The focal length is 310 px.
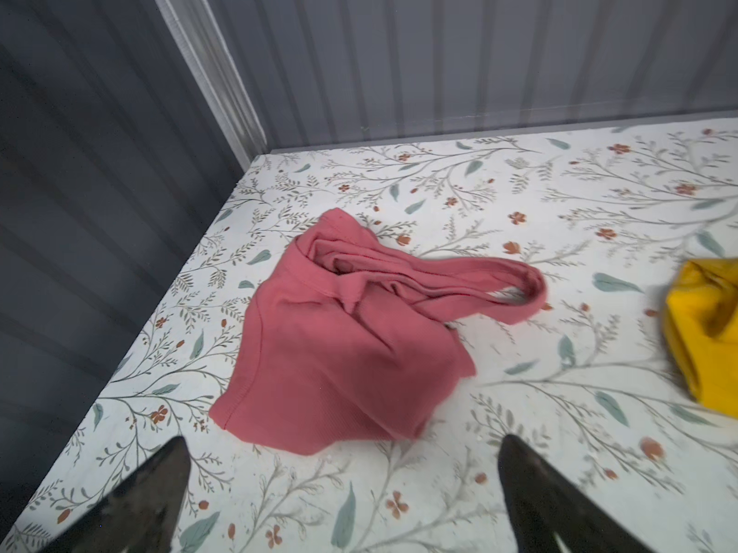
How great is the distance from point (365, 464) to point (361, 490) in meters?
0.016

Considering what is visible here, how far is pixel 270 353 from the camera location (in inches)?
10.03

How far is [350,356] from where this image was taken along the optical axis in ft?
0.724

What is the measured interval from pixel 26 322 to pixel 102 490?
0.163m

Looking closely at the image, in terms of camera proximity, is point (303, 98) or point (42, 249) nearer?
point (42, 249)

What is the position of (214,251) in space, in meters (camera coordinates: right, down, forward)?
(-0.204, -0.030, 0.393)

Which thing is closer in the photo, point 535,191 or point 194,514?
point 194,514

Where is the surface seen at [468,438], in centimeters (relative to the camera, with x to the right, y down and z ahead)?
(7.0, 10.7, 22.7)

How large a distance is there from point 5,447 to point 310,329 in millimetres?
303

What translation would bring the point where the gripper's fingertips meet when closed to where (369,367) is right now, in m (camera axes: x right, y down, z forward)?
(0.009, 0.009, 0.127)

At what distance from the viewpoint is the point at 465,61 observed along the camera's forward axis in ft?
1.339

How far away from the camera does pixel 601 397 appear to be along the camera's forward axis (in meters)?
0.228

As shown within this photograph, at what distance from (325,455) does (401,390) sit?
7.8cm

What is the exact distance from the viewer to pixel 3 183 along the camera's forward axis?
246 millimetres

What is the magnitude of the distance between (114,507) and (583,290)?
0.319 m

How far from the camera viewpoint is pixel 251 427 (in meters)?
0.239

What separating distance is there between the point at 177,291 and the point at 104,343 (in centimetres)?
9.3

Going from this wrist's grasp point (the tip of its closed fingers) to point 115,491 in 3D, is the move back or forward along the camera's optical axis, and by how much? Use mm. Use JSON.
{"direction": "back", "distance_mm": 26}

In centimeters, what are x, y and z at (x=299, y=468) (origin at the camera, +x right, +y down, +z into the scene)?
(-5.4, 13.6, 23.2)

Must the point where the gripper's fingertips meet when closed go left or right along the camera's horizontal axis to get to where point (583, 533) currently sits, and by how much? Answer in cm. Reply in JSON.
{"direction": "right", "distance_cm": 5.1}

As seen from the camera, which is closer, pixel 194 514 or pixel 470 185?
pixel 194 514

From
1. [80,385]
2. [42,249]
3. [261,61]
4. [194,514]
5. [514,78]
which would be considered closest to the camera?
[194,514]

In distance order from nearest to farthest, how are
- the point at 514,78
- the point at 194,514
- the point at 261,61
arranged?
the point at 194,514
the point at 514,78
the point at 261,61

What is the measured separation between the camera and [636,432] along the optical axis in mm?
213

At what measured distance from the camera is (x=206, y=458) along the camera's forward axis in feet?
0.807

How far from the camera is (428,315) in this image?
26.2 cm

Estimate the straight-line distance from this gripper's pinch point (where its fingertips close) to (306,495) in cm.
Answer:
16.4
